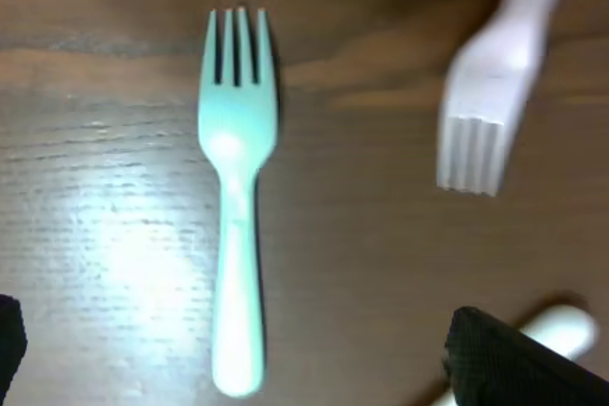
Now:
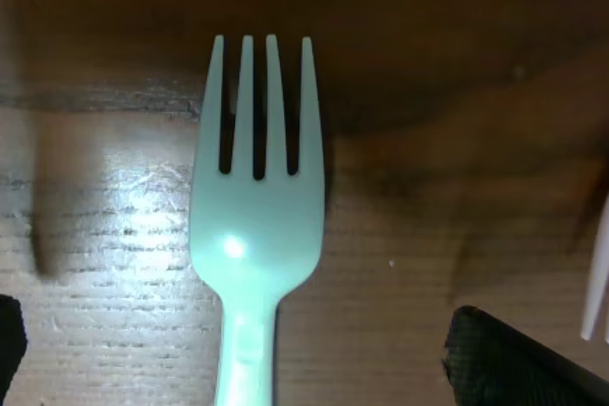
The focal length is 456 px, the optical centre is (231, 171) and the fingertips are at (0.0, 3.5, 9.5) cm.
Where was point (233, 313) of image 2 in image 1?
[225, 176]
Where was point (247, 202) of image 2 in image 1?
[231, 101]
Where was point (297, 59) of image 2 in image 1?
[256, 23]
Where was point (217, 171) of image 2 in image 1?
[214, 82]
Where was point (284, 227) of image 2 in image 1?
[254, 117]
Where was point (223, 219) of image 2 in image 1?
[218, 112]
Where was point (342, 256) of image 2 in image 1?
[294, 147]
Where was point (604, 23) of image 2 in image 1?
out of view
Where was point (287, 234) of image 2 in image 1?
[255, 119]
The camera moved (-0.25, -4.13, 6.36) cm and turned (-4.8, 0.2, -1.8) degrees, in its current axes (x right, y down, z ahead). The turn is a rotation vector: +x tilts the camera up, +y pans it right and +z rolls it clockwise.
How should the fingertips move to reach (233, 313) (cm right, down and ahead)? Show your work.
Same point in image 1: (225, 176)
Lens distortion: small
Corrected for the turn = (225, 176) rotated by (4.8, -0.2, 1.8) degrees = (224, 138)
Parallax in y = 138 - 313 = -175 px
Pixels from centre = 138 - 171 = -33 px
Depth = (focal length * move down - pixels from centre * move ahead) / parallax = (456 * (-4.13) - (-33) * 6.36) / (-175) = (-1883.28 - (-209.88)) / (-175) = -1673.4 / (-175) = 9.6 cm
Right of the camera = (x - centre x) * depth / focal length = (233 - 231) * 9.6 / 456 = 0.0 cm
Down from the camera = (y - centre y) * depth / focal length = (313 - 171) * 9.6 / 456 = 3.0 cm
From the fingertips = (right, down, depth) - fingertips = (0.0, 3.0, 9.6) - (0.0, 3.5, 9.5) = (0.0, -0.5, 0.1) cm
Would closing now pinch that exact spot? yes
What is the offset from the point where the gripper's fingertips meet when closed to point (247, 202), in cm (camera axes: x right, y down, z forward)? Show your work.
Same point in image 1: (231, 101)
Lens distortion: small
Corrected for the turn = (231, 101) rotated by (4.8, -0.2, 1.8) degrees = (232, 61)
Parallax in y = 61 - 202 = -141 px
Pixels from centre = 61 - 171 = -110 px
Depth = (focal length * move down - pixels from centre * move ahead) / parallax = (456 * (-4.13) - (-110) * 6.36) / (-141) = (-1883.28 - (-699.6)) / (-141) = -1183.68 / (-141) = 8.4 cm
Right of the camera = (x - centre x) * depth / focal length = (247 - 231) * 8.4 / 456 = 0.3 cm
Down from the camera = (y - centre y) * depth / focal length = (202 - 171) * 8.4 / 456 = 0.6 cm
From the fingertips = (right, down, depth) - fingertips = (0.3, 0.6, 8.4) - (0.0, 3.5, 9.5) = (0.3, -2.9, -1.1) cm
Would closing now pinch that exact spot? no
